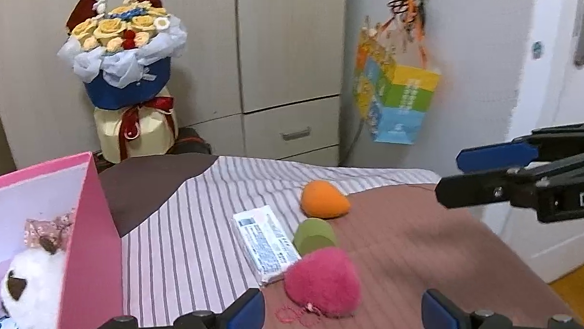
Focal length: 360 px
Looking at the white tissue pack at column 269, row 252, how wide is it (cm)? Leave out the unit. 4.3
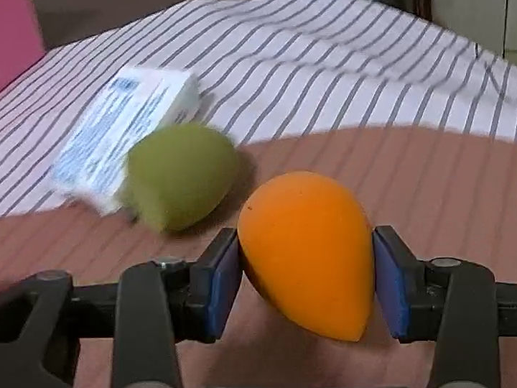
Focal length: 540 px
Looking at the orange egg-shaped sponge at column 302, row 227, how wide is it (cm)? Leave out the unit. 3.3
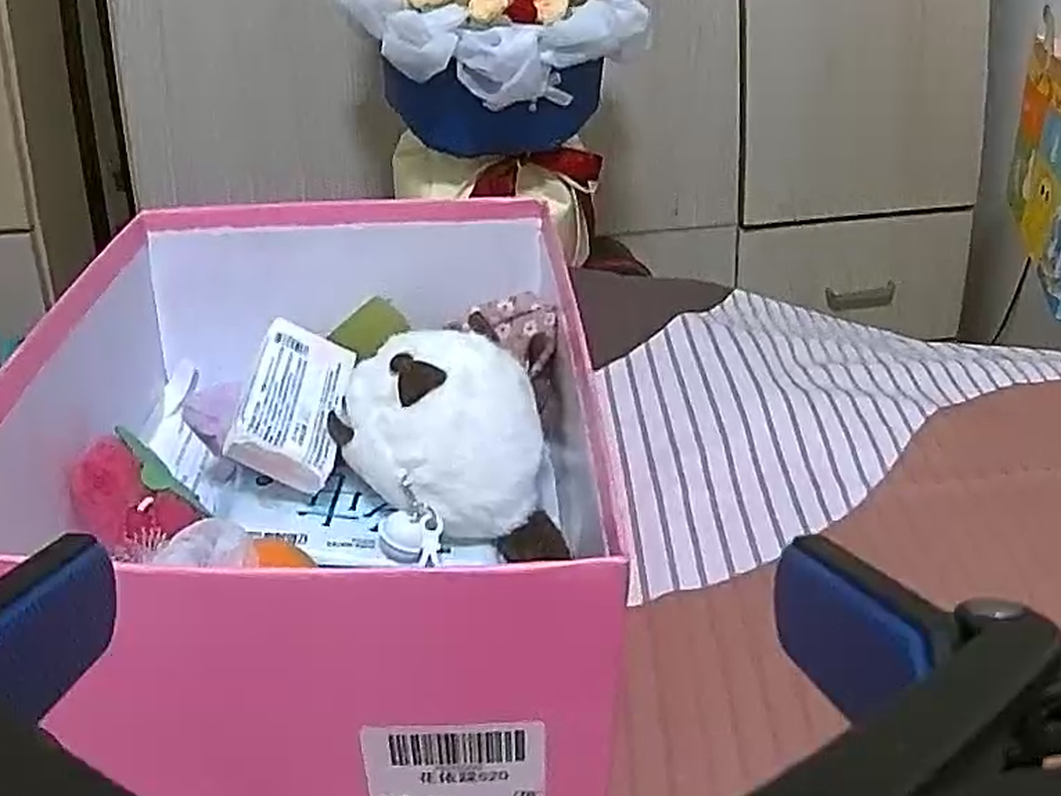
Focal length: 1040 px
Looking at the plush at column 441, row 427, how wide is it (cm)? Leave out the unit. 7.4
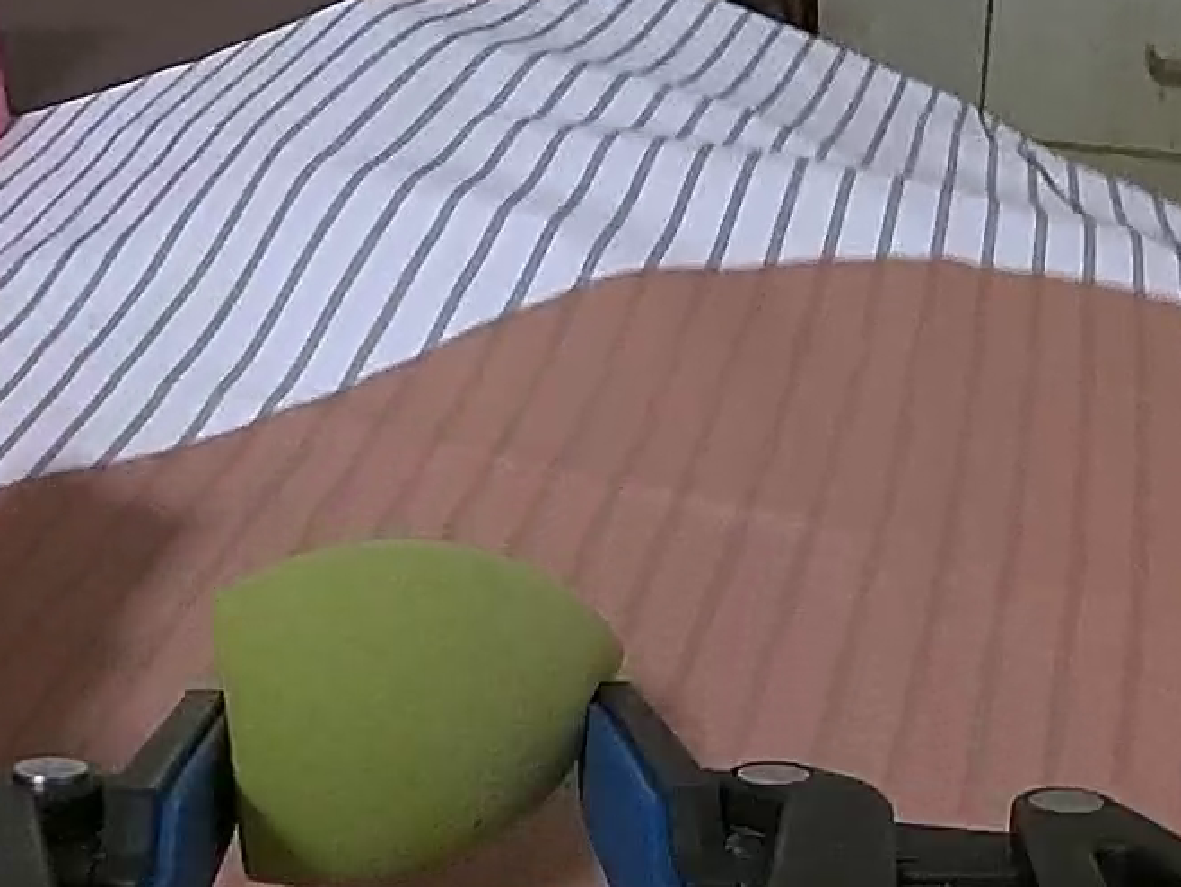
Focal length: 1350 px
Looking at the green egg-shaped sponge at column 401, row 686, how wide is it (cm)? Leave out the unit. 4.2
